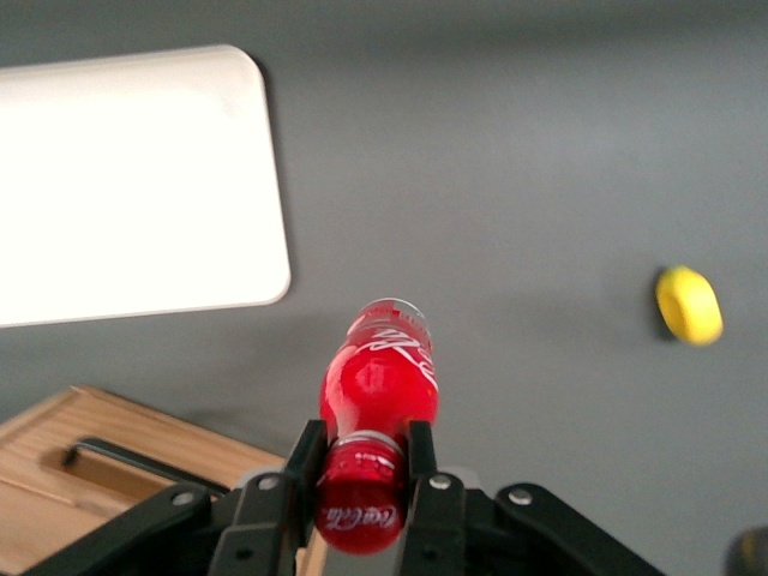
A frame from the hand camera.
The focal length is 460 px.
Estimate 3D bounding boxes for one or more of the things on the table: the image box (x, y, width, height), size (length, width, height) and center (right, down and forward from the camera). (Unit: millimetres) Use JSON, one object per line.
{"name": "yellow lemon", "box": [656, 266, 68, 80], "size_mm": [80, 48, 48], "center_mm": [331, 19, 502]}

